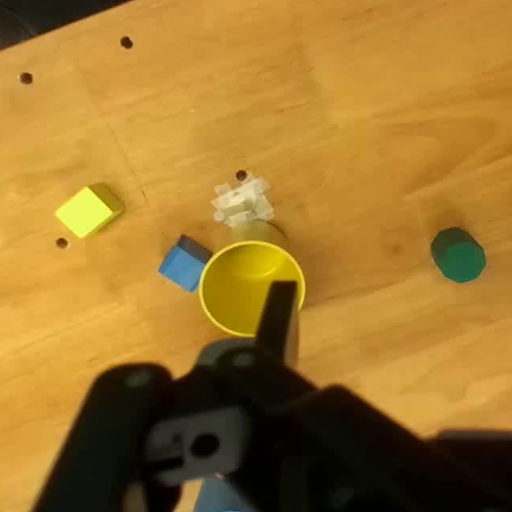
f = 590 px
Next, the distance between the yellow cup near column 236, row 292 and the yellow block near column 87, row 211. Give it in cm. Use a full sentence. The straight-line distance between the yellow cup near column 236, row 292 and the yellow block near column 87, row 211 is 13.2 cm.
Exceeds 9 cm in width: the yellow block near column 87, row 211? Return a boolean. false
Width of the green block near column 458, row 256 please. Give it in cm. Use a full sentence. The width of the green block near column 458, row 256 is 3.9 cm.
